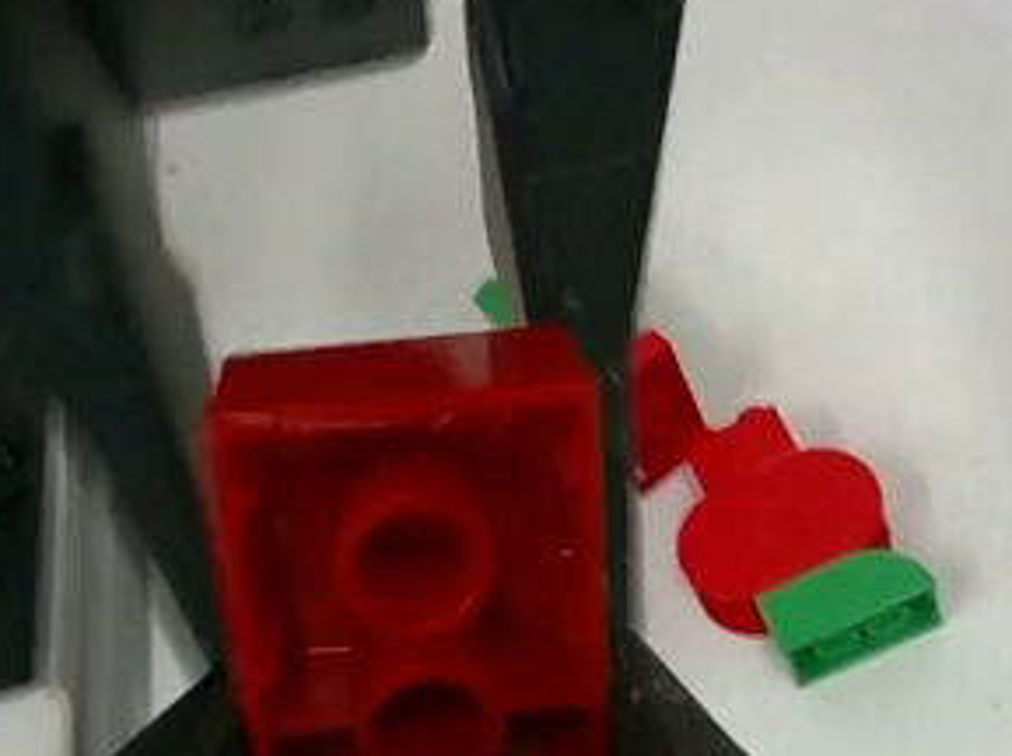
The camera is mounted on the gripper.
how wide would u say the green brick @ (870, 600) is
In inches, please.
1.8
Estimate how far from the lens the green brick @ (870, 600) is. In inches, please.
15.3
